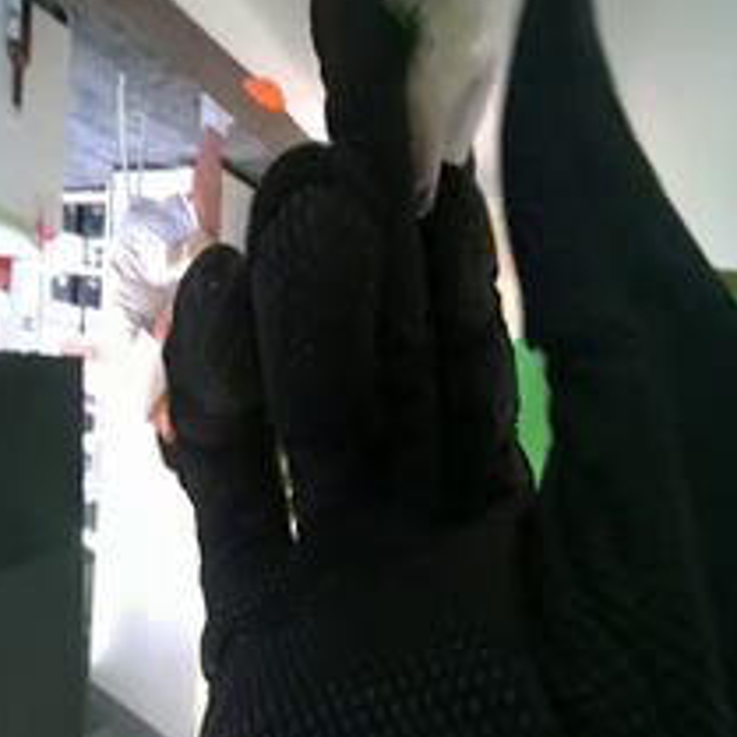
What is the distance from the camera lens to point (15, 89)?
49.45 inches

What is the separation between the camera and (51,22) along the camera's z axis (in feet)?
4.370

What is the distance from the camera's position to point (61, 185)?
1.385 m

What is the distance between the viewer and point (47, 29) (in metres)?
1.322

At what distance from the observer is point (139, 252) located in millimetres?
1618

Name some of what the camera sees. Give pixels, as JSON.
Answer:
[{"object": "whitish flower", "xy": [453, 86]}]

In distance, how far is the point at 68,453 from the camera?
529mm

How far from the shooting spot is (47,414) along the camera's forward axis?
506mm
